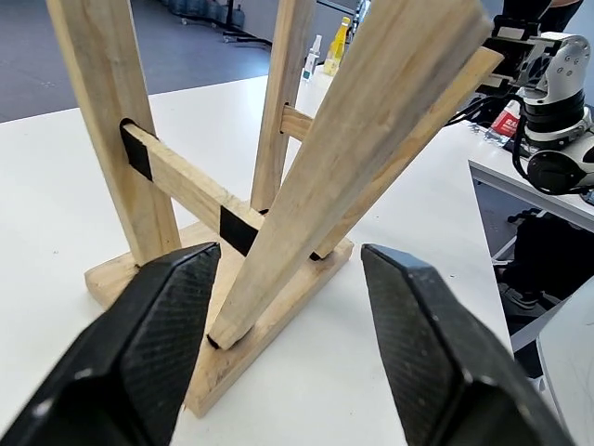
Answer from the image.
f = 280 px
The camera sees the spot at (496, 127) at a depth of 104.9 centimeters.
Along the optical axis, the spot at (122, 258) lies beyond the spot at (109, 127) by 8.4 centimeters.
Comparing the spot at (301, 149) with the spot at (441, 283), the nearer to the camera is the spot at (441, 283).
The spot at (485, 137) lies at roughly 112.8 centimeters from the camera.
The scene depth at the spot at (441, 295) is 6.3 centimeters.
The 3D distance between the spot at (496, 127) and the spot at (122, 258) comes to 128.0 centimeters.
